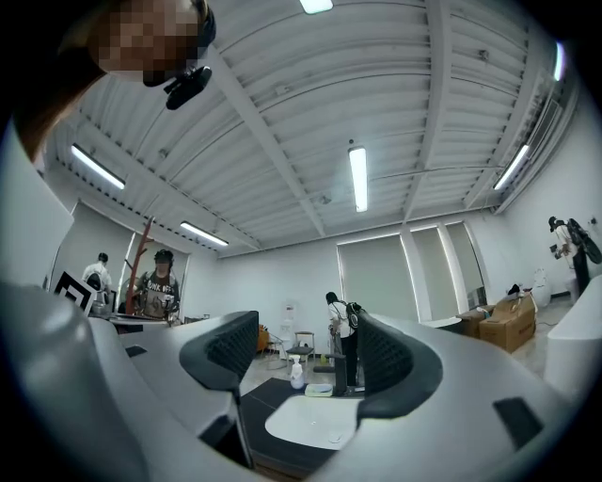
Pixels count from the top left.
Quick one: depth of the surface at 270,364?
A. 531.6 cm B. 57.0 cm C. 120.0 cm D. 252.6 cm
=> D. 252.6 cm
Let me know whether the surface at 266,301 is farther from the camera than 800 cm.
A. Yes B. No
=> B. No
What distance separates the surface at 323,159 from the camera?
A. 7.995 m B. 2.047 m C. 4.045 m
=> B. 2.047 m
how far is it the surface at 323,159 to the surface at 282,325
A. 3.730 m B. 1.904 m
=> A. 3.730 m
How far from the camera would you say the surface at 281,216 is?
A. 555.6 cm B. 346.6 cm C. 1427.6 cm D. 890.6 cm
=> B. 346.6 cm
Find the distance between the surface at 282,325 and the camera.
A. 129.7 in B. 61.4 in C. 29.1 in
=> A. 129.7 in
